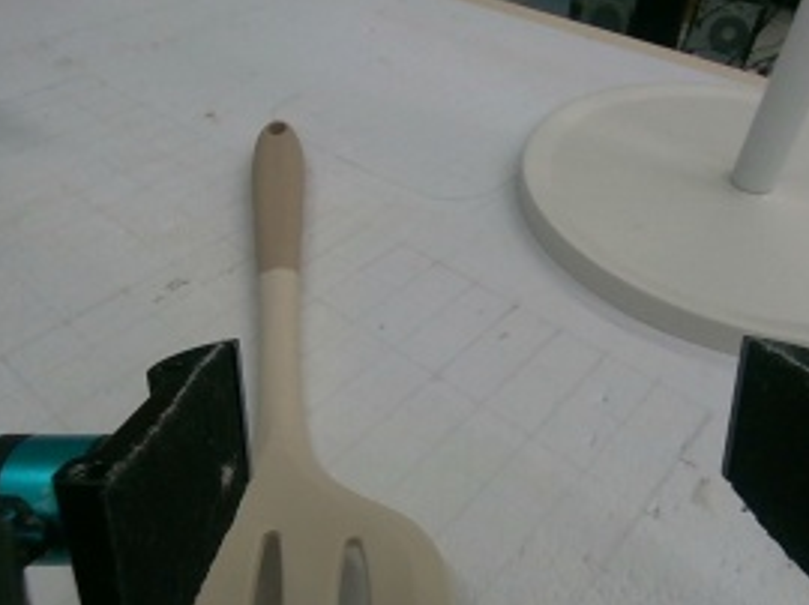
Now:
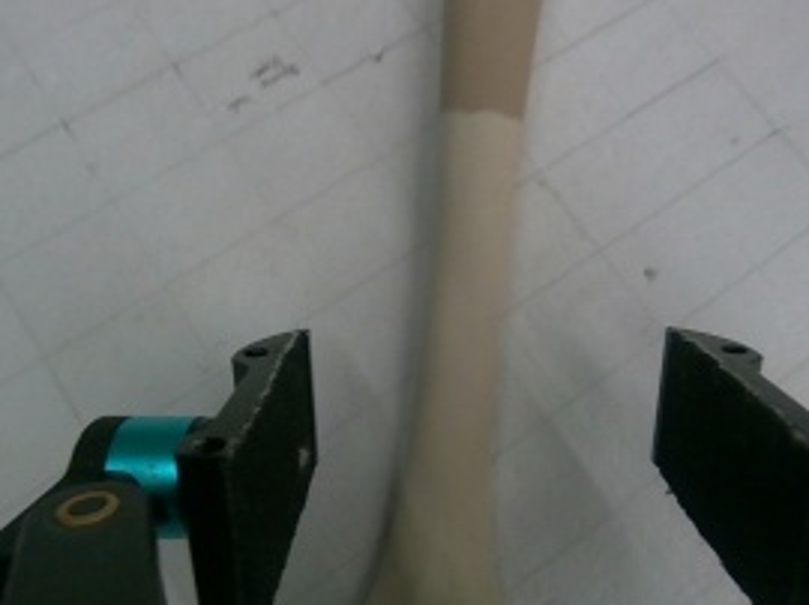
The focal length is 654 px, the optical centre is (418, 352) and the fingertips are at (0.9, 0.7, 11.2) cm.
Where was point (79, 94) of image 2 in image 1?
[73, 308]
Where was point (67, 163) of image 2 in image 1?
[68, 338]
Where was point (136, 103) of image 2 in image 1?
[104, 308]
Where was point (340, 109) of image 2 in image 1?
[211, 292]
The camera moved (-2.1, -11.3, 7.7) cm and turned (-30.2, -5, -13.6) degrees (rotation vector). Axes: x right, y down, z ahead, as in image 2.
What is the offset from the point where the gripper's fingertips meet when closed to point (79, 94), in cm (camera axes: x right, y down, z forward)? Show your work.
Same point in image 1: (73, 308)
Lens distortion: small
Without the rotation = (73, 308) rotated by (30.2, 5, 13.6) degrees = (142, -174)
Disparity in y = -174 - 94 = -268 px
Pixels from centre = -174 - 352 = -526 px
Depth = (focal length * move down - pixels from centre * move ahead) / disparity = (654 * (-11.3) - (-526) * 7.7) / (-268) = (-7390.2 - (-4050.2)) / (-268) = -3340 / (-268) = 12.5 cm
Right of the camera = (x - centre x) * depth / focal length = (79 - 418) * 12.5 / 654 = -6.5 cm
Down from the camera = (y - centre y) * depth / focal length = (94 - 352) * 12.5 / 654 = -4.9 cm
From the fingertips = (right, down, depth) - fingertips = (-6.5, -4.9, 12.5) - (0.9, 0.7, 11.2) = (-7.4, -5.6, 1.3) cm
Between the fingers? no
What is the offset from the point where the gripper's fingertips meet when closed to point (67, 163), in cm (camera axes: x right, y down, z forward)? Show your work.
Same point in image 1: (68, 338)
Lens distortion: small
Without the rotation = (68, 338) rotated by (30.2, 5, 13.6) degrees = (136, -132)
Disparity in y = -132 - 163 = -295 px
Pixels from centre = -132 - 352 = -484 px
Depth = (focal length * move down - pixels from centre * move ahead) / disparity = (654 * (-11.3) - (-484) * 7.7) / (-295) = (-7390.2 - (-3726.8)) / (-295) = -3663.4 / (-295) = 12.4 cm
Right of the camera = (x - centre x) * depth / focal length = (67 - 418) * 12.4 / 654 = -6.7 cm
Down from the camera = (y - centre y) * depth / focal length = (163 - 352) * 12.4 / 654 = -3.6 cm
From the fingertips = (right, down, depth) - fingertips = (-6.7, -3.6, 12.4) - (0.9, 0.7, 11.2) = (-7.6, -4.3, 1.2) cm
Between the fingers? no
